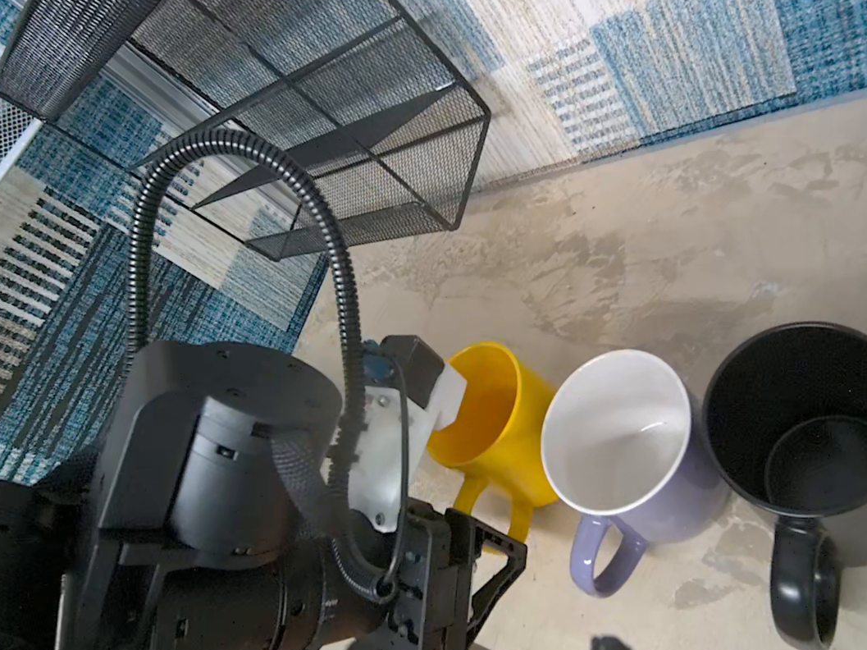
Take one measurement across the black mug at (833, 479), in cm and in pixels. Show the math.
True size: about 11.1 cm
Opposite edges: (775, 327), (866, 564)
Apparent size = sqrt((866 - 775)^2 + (564 - 327)^2) = 254 px
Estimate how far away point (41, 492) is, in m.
0.197
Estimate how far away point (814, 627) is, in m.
0.224
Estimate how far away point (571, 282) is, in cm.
48.2
